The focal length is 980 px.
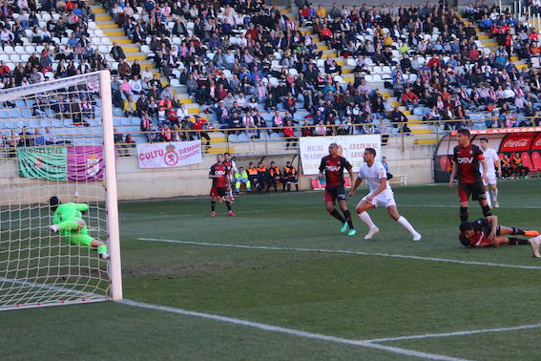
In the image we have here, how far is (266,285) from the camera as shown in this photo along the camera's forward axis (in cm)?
1137

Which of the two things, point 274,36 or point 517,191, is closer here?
point 517,191

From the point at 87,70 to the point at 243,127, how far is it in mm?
6423

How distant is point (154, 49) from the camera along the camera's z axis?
134 ft

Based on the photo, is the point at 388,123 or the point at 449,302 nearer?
the point at 449,302

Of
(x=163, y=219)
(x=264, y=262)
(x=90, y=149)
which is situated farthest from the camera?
(x=163, y=219)

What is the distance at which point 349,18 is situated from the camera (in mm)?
47032

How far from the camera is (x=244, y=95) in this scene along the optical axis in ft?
131

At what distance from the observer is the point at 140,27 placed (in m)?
42.3

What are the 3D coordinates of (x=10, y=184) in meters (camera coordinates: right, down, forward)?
(-5.64, 0.09, 20.95)

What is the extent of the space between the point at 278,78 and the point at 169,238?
23361 millimetres

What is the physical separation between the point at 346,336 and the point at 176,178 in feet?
91.1

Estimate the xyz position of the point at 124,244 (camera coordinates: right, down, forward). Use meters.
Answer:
(-2.68, 1.18, 17.88)

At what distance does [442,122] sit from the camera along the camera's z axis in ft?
132

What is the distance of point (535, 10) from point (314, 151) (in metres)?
19.6

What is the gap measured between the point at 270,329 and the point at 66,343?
172 cm

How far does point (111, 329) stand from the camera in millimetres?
8703

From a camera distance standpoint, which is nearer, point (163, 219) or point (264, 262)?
point (264, 262)

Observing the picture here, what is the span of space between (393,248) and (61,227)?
5463mm

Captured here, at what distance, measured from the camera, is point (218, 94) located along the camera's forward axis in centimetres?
3896

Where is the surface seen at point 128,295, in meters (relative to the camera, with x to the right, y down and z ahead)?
(-1.61, 1.30, 10.99)

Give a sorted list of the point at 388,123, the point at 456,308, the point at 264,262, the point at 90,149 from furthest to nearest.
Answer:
the point at 388,123
the point at 90,149
the point at 264,262
the point at 456,308

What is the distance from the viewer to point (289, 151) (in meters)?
37.5
